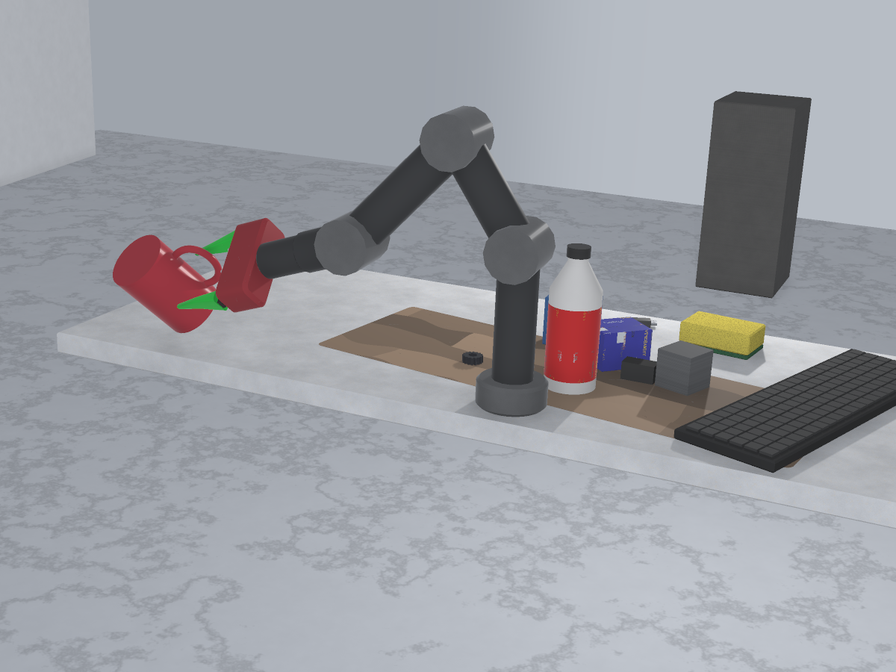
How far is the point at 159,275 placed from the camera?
164.3 cm

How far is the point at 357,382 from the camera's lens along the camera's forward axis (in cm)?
162.5

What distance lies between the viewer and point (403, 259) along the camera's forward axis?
5042 millimetres

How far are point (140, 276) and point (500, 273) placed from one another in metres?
0.473

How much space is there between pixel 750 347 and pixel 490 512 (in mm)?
1295

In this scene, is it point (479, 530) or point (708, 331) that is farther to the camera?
point (479, 530)

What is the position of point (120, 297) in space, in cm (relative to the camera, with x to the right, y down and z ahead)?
(-112.2, -13.2, 442.5)

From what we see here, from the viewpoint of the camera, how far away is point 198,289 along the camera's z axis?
169.4 cm

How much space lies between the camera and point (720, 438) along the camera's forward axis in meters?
1.455

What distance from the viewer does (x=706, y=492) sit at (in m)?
3.105

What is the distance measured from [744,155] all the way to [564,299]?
3229 mm

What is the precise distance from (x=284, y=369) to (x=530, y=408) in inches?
13.20

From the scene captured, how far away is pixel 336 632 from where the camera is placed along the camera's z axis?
244.8 cm

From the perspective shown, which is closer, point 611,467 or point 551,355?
point 611,467

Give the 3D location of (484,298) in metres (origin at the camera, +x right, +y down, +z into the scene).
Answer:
(0.057, -0.058, 1.998)

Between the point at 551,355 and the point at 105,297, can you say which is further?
the point at 105,297

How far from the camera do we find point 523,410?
60.20 inches
